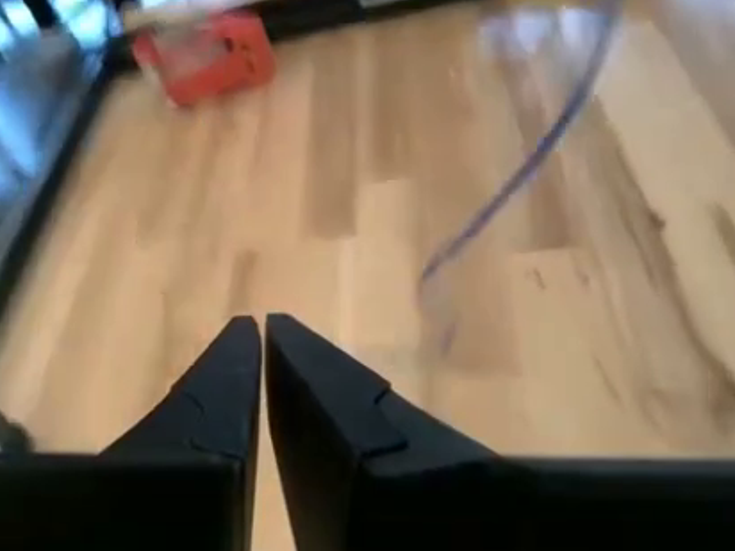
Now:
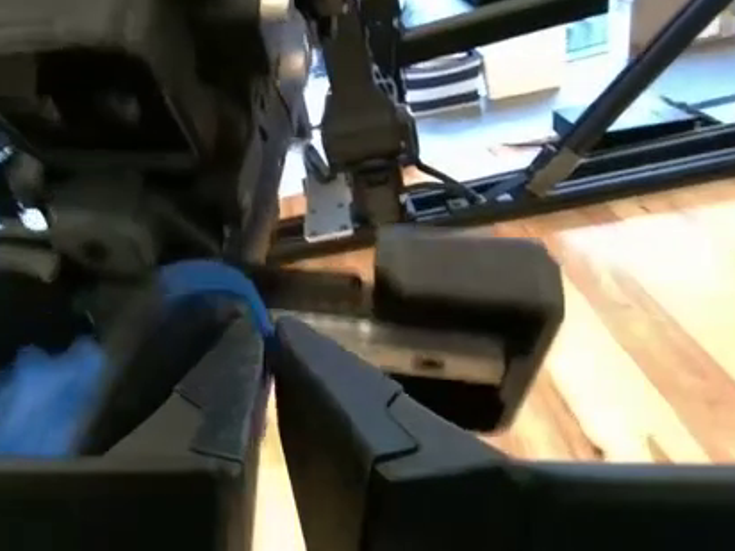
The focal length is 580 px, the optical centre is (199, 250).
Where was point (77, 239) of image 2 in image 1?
moved
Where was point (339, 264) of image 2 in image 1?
[395, 33]
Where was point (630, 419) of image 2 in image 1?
[702, 190]
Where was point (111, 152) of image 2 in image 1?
moved
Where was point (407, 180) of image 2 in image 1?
out of view
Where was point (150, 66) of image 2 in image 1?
out of view
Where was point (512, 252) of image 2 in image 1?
moved
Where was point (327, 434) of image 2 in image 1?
on the gripper
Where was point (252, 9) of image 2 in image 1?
out of view
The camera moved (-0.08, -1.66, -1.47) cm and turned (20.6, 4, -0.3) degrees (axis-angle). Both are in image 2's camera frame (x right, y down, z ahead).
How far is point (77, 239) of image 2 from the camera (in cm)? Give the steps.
In image 1: it moved, so can't triangulate
Estimated depth: about 13.2 cm
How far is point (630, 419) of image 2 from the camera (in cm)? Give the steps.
In image 1: (702, 190)
Lens distortion: small
With the camera's turn undone = (702, 190) rotated by (-20.6, -4, 0.3) degrees = (647, 402)
Disparity in x = 647 - 630 = 17 px
Pixels from centre = 647 - 199 = 448 px
Depth = (focal length * move right - pixels from centre * move ahead) / disparity = (580 * (-0.08) - 448 * (-1.47)) / 17 = (-46.4 - (-658.56)) / 17 = 612.16 / 17 = 36.0 cm
